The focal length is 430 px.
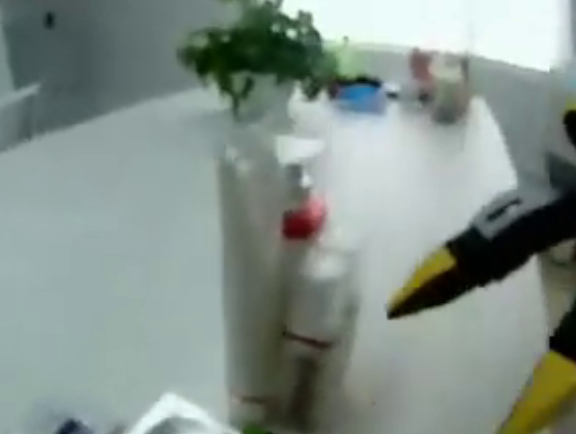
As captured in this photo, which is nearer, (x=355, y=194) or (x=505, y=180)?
(x=355, y=194)

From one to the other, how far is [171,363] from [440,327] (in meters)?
0.237

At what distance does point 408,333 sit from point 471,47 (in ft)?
7.330

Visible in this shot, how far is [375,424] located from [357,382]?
42 mm

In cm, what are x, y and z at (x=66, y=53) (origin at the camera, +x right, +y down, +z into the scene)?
(-161.0, -133.6, 288.3)

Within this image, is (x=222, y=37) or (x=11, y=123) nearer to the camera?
(x=222, y=37)

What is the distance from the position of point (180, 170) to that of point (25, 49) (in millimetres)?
3223

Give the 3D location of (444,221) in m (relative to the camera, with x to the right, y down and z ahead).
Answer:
(0.218, -0.001, 0.571)

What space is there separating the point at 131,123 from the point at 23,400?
99.5 cm

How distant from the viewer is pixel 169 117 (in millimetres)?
1186

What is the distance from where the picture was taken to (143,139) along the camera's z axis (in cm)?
95.5

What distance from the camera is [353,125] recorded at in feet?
3.528

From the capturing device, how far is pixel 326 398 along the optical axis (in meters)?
0.251

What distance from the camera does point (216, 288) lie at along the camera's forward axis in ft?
1.337

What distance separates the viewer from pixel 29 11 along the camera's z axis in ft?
9.160

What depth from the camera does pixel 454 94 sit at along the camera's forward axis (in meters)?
1.150

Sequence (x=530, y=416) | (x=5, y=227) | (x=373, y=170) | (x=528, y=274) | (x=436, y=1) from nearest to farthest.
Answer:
1. (x=530, y=416)
2. (x=528, y=274)
3. (x=5, y=227)
4. (x=373, y=170)
5. (x=436, y=1)

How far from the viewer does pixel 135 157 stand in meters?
0.817

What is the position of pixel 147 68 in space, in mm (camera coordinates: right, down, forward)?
(-902, -1050, 2759)

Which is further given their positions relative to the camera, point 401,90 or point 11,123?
point 401,90

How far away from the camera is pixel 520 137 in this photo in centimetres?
217.2

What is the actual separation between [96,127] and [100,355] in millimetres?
971

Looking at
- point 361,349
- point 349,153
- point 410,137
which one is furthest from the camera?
point 410,137
